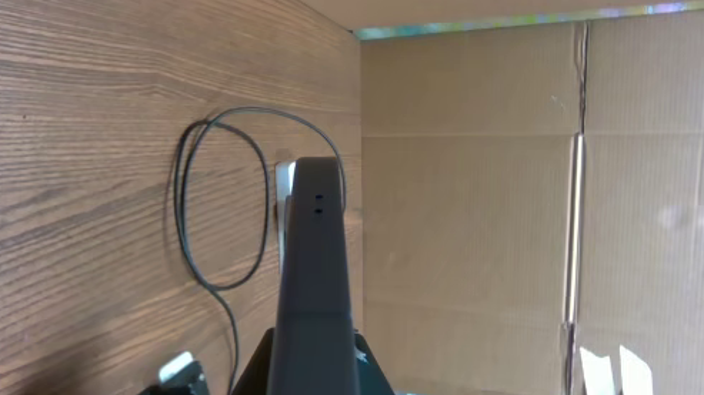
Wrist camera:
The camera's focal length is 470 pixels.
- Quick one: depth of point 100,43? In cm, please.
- 37.9 cm
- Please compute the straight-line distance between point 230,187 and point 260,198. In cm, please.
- 7.5 cm
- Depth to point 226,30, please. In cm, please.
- 55.0 cm
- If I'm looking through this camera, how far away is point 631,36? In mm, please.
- 872 mm
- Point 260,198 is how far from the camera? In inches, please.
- 25.3 in
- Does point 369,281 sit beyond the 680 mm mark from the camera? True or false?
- true
